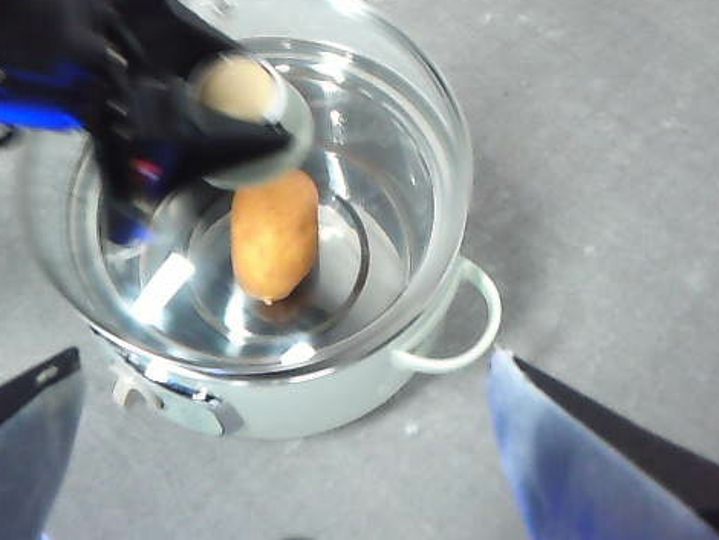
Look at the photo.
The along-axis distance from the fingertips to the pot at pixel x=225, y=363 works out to 201 mm.
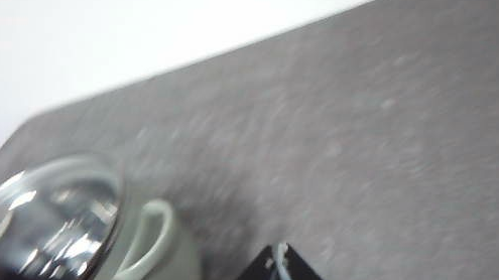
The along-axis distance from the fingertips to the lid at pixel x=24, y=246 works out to 272 mm.
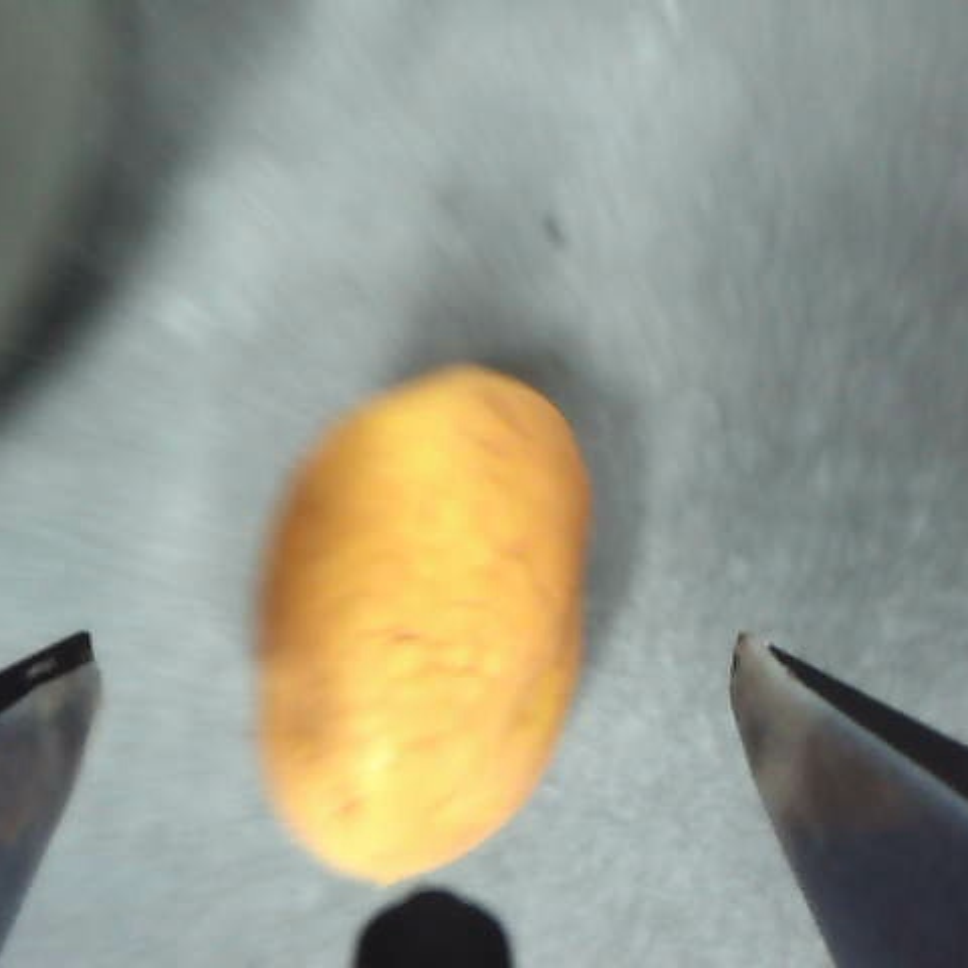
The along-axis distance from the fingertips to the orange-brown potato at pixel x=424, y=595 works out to 15 mm.
